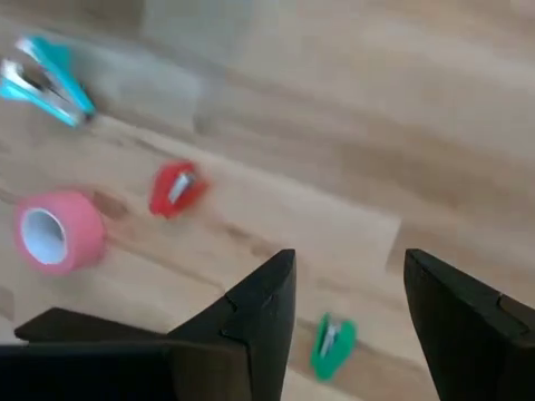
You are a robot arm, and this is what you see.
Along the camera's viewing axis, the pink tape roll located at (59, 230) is 27 centimetres out.
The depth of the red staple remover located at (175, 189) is 24 centimetres.
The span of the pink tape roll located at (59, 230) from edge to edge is 7 centimetres.
